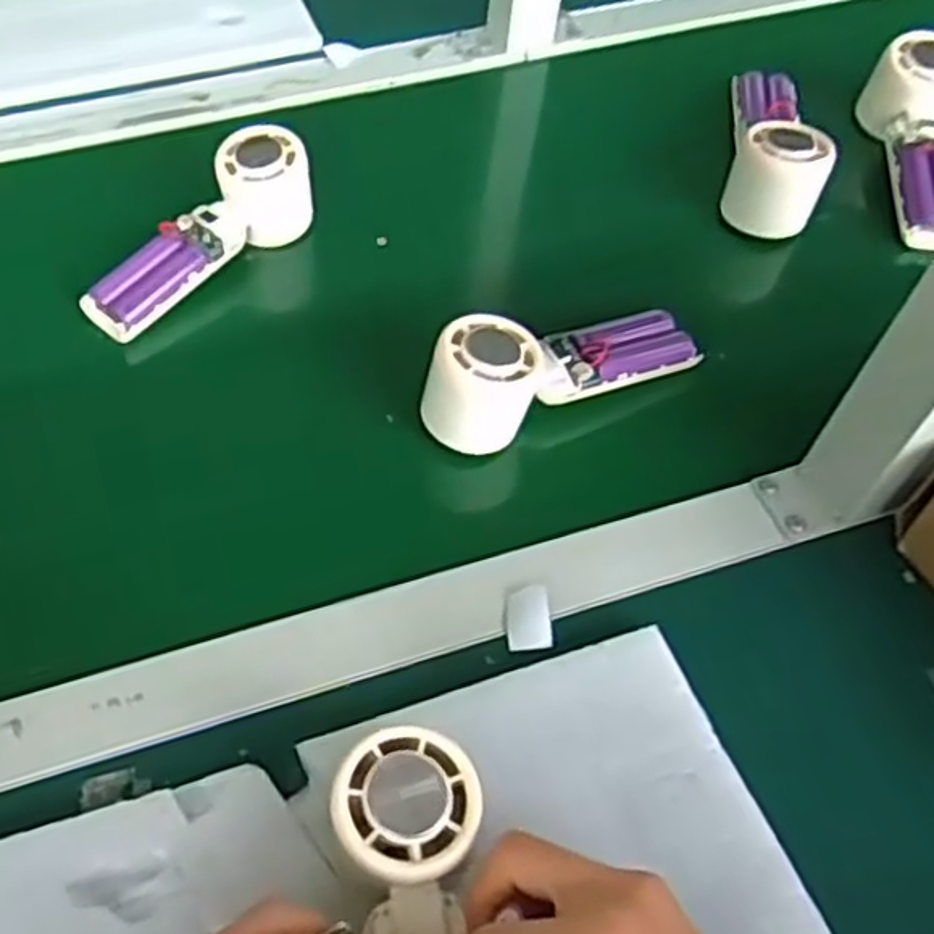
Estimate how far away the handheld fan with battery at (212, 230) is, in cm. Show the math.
Edges: (298, 136), (112, 341)
True span ≈ 17.0 cm
Span in the image = √((298 − 112)² + (341 − 136)²) = 277 px
Focal length ≈ 970 px
Distance from the camera = focal length × true span ÷ span in the image = 970 × 17.0 ÷ 277 = 59.5 cm
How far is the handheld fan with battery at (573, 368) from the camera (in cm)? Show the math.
Edges: (419, 420), (667, 312)
True span ≈ 14.8 cm
Span in the image = √((667 − 419)² + (420 − 312)²) = 270 px
Distance from the camera = focal length × true span ÷ span in the image = 970 × 14.8 ÷ 270 = 53.2 cm
